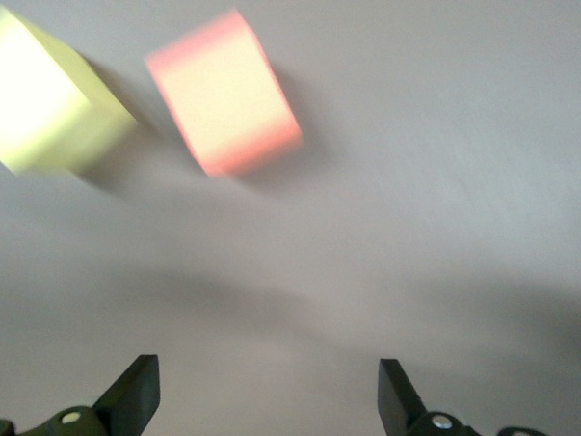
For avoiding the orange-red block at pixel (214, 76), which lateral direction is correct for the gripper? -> right
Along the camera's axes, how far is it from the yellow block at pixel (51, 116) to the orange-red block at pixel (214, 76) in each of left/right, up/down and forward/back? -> right: 9.4 centimetres, then up: 1.8 centimetres, then back: 1.0 centimetres
